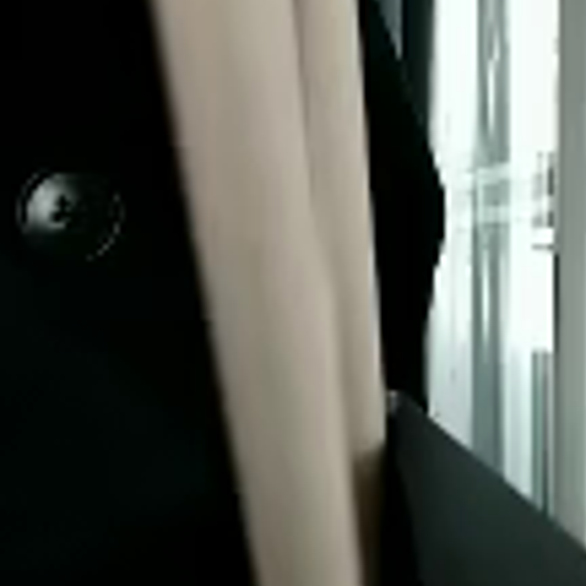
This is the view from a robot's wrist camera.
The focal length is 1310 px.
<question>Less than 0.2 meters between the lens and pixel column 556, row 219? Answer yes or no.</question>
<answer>no</answer>
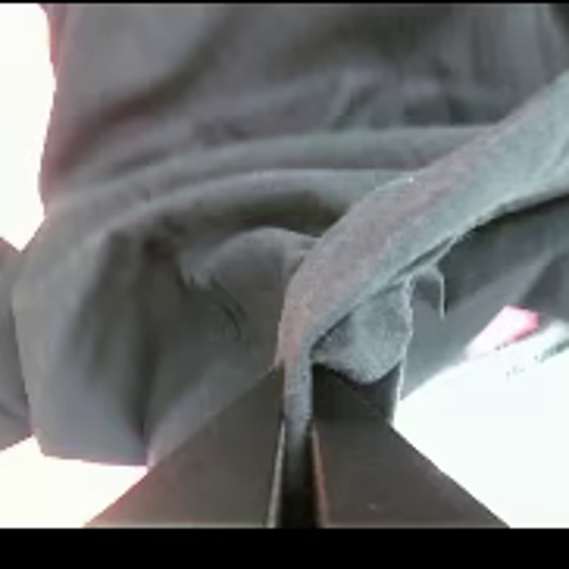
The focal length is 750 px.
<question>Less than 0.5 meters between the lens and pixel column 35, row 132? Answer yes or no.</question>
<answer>yes</answer>
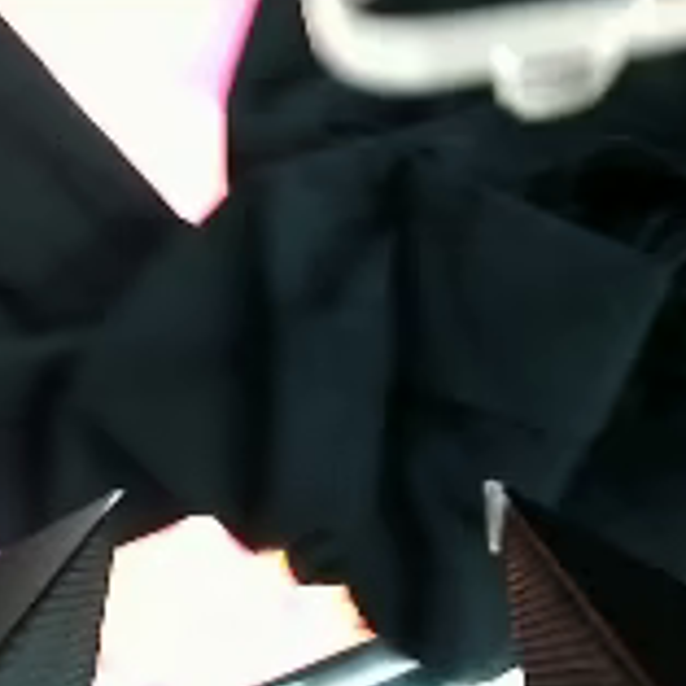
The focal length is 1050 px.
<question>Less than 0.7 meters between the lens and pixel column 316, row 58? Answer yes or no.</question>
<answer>yes</answer>
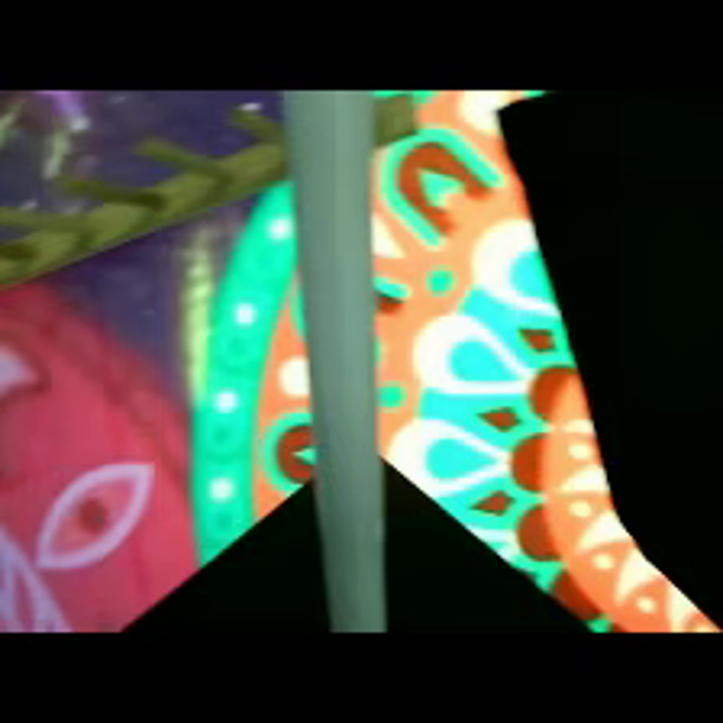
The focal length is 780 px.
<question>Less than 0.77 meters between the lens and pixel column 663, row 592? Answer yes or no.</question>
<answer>yes</answer>
